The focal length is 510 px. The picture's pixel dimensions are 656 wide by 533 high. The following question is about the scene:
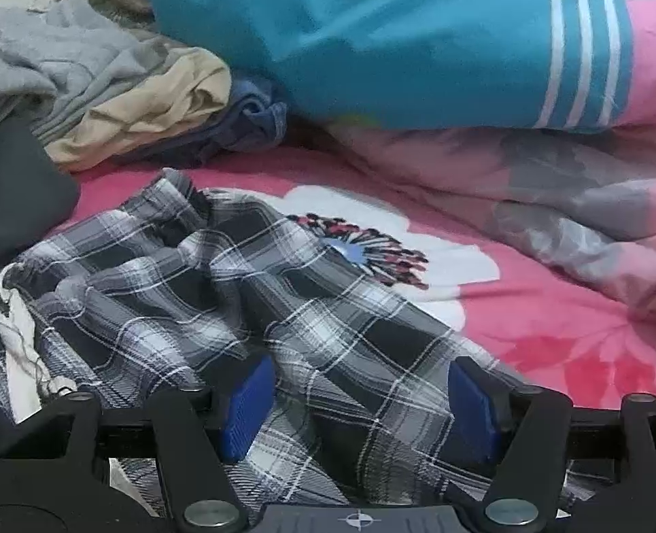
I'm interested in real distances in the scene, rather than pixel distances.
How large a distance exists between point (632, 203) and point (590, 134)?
0.258 feet

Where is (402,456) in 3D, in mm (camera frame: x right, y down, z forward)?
(27, 73, 183)

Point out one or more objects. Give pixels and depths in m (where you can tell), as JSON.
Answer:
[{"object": "black-and-white plaid garment", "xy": [143, 302]}, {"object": "pink flowered bedsheet", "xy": [530, 336], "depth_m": 0.316}]

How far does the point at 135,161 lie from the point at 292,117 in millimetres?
153

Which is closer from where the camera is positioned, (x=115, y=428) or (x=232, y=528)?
(x=232, y=528)

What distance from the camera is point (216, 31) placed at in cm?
40.9

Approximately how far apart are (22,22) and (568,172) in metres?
0.534

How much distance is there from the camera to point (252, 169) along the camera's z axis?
1.533 feet

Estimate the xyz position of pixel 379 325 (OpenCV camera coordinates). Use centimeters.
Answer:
(2.6, 3.0, 26.0)

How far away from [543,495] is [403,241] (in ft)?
1.145

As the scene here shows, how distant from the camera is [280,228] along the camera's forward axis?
0.304 m

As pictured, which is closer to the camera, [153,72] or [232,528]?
[232,528]

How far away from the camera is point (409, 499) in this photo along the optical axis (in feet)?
0.559

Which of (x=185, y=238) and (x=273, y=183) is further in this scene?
(x=273, y=183)

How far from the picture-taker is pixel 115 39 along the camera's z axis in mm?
376

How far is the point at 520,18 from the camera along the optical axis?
0.356 m

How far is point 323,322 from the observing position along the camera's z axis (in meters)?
0.254

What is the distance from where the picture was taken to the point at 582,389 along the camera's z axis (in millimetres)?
272
